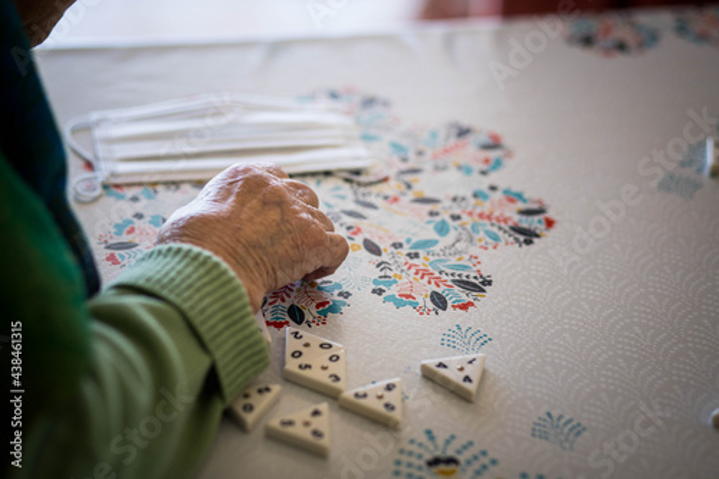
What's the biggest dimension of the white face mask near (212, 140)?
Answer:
20.2 centimetres.
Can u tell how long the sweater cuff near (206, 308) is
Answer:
8.2 centimetres.
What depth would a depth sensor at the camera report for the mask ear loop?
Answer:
64.7 centimetres.
